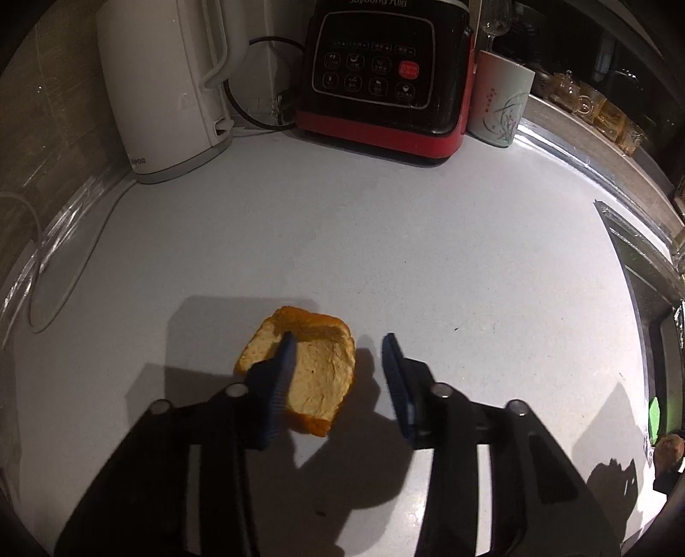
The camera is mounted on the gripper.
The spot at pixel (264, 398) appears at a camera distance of 7.5 centimetres.
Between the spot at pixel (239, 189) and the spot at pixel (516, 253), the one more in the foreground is the spot at pixel (516, 253).
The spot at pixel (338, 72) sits 20.4 centimetres from the camera.
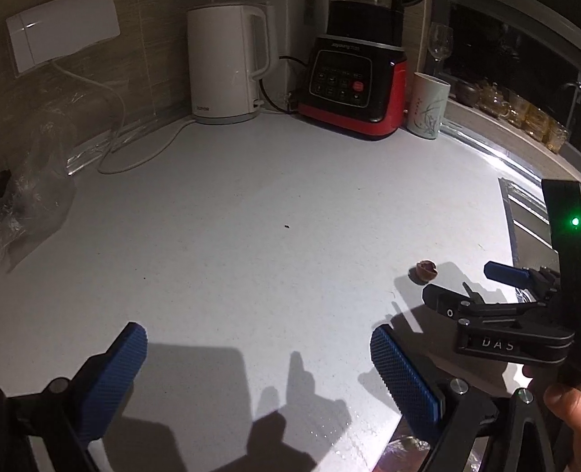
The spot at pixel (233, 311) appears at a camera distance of 22.2 centimetres.
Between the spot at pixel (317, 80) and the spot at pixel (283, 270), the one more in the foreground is the spot at pixel (283, 270).
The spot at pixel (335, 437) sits 15.4 centimetres from the camera.
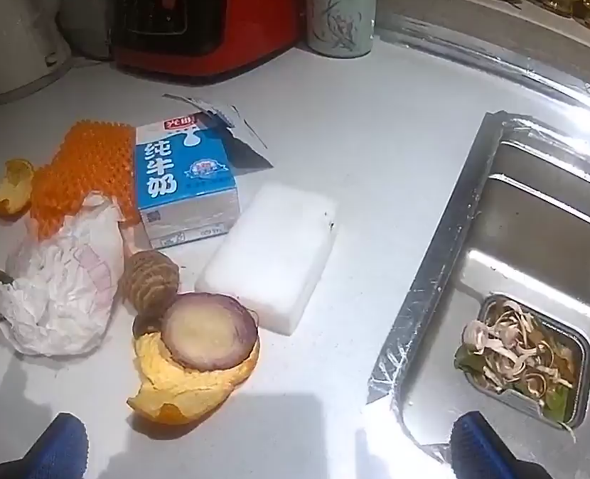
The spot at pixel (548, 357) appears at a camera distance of 45.1 centimetres.
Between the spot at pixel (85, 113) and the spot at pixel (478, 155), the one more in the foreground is the spot at pixel (478, 155).
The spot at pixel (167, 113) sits 42.2 centimetres from the camera.
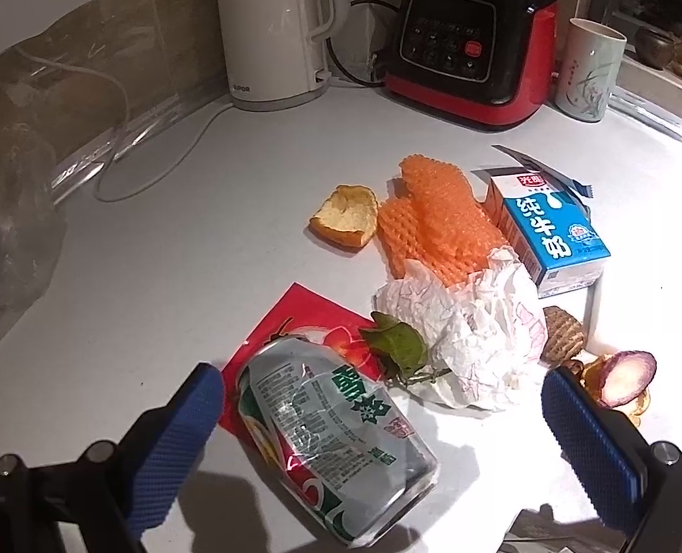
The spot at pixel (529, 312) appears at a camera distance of 22.4 centimetres.
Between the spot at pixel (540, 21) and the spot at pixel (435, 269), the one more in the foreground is the spot at pixel (435, 269).
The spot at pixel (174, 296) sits 30.4 centimetres from the camera.
